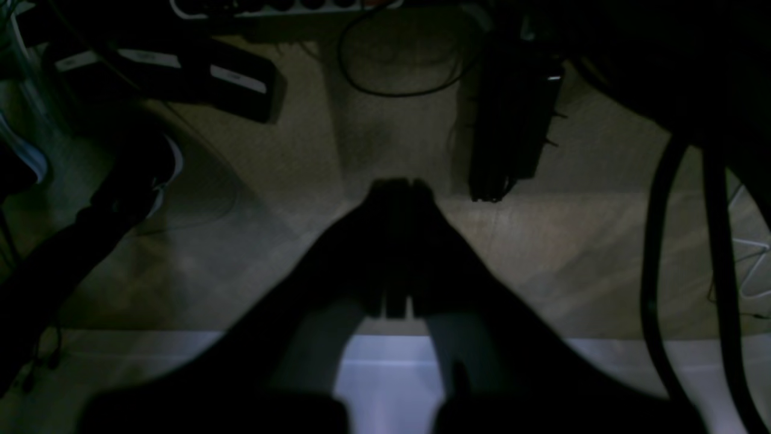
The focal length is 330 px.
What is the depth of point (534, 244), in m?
0.872
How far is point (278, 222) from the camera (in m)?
0.830
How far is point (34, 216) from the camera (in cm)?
84.1
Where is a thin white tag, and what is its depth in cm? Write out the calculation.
Location: (220, 73)
Edges: (210, 69), (266, 88)
Span in the image = sqrt((266 - 210)**2 + (88 - 69)**2) = 59 px
Actual span ~ 9.6 cm
Depth = focal length * actual span / span in the image = 330 * 9.6 / 59 = 53.7 cm
